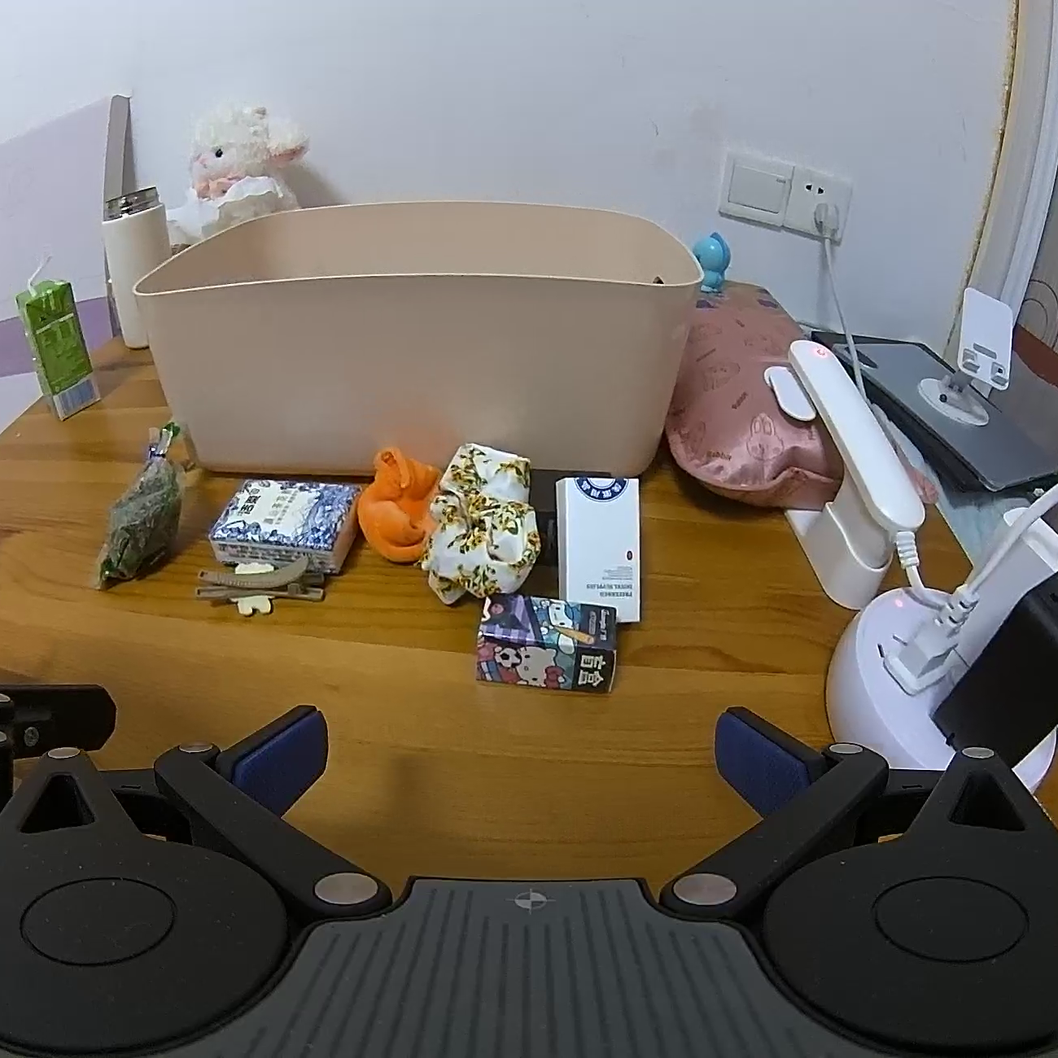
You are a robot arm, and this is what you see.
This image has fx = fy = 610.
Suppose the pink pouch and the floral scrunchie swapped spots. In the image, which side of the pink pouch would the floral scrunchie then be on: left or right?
right
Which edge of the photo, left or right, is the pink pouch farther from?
left
